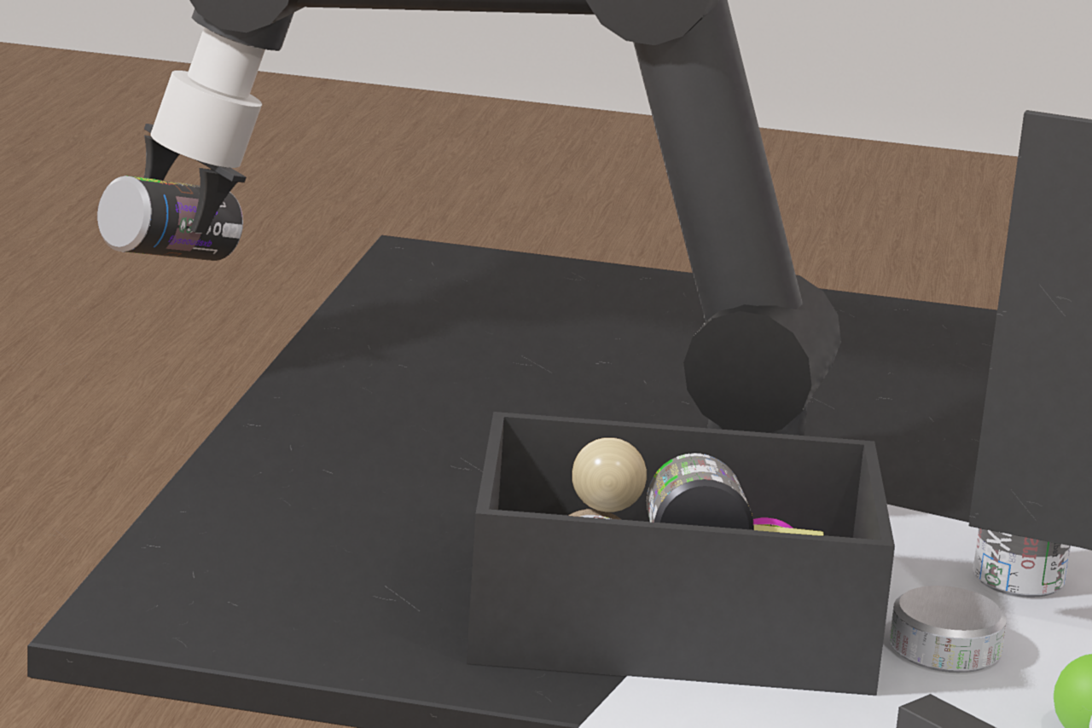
Determine whether the can at (165,220) or the ball at (609,475) is closer to the camera. Answer in JSON.
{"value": "ball"}

camera to point (788,257) distance pls
In cm, please. Answer in JSON.
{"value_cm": 214}

I want to know how far point (251,424) is from the camera. In cm, please. Answer in JSON.
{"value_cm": 230}

Could you estimate how far point (713,418) is from the camera in cm? Answer in JSON.
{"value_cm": 214}

